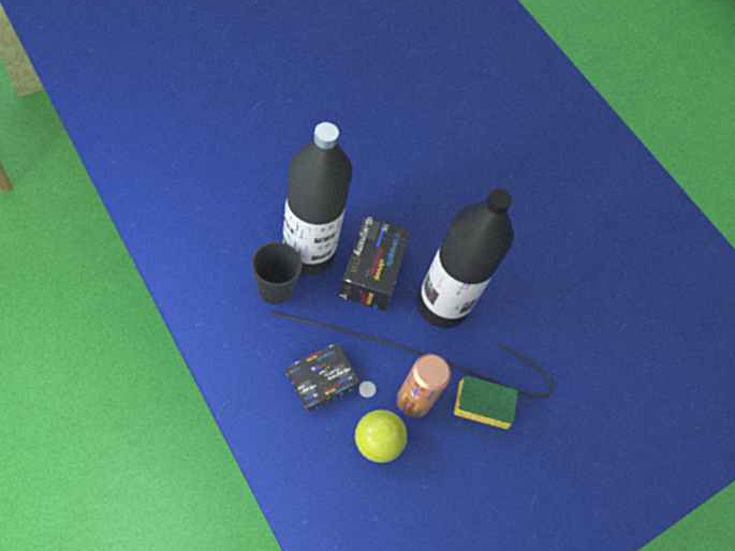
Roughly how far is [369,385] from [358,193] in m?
0.358

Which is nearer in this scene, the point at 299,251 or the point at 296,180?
the point at 296,180

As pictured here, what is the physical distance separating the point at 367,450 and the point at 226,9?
0.931m

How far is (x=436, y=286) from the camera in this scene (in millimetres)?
1098

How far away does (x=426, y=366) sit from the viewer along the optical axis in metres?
1.001

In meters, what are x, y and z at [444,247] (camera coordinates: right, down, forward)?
(0.110, -0.040, 1.033)

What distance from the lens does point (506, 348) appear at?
1.178 metres

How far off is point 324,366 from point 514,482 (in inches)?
13.11

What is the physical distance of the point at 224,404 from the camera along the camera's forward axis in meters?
1.069

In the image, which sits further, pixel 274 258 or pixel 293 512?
pixel 274 258

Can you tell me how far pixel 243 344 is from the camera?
3.669 ft

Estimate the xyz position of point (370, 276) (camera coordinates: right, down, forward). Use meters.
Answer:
(0.005, 0.001, 1.140)

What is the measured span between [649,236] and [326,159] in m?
0.688

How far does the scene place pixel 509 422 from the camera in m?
1.091

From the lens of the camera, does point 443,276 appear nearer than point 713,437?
Yes

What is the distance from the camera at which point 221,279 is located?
1.166 m

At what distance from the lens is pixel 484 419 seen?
1.103 meters
